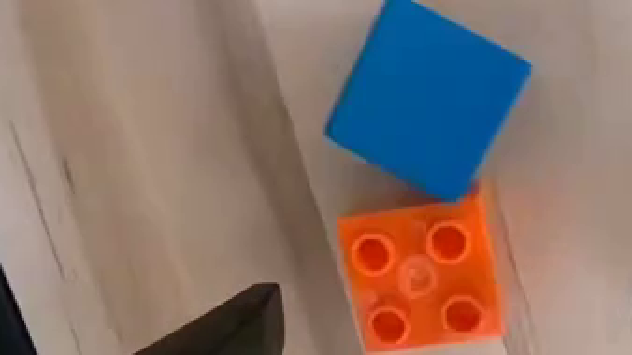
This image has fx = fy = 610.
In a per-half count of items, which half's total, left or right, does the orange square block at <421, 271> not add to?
left
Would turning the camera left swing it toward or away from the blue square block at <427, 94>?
away from
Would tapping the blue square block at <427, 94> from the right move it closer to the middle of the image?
yes
